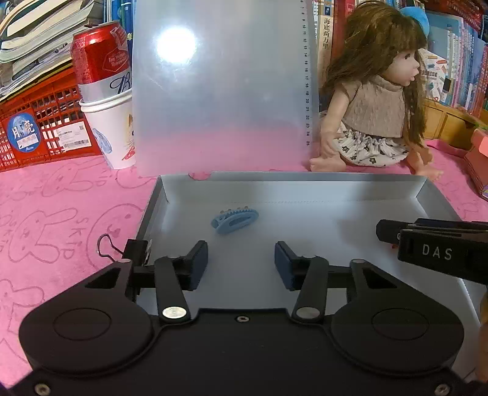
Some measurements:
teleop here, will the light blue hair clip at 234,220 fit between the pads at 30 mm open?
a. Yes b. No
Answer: a
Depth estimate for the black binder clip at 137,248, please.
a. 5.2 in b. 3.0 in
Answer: a
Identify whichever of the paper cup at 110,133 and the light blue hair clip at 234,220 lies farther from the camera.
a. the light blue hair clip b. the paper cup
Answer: b
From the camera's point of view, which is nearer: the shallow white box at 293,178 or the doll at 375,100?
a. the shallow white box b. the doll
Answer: a
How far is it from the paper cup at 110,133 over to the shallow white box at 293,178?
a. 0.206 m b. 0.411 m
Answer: a
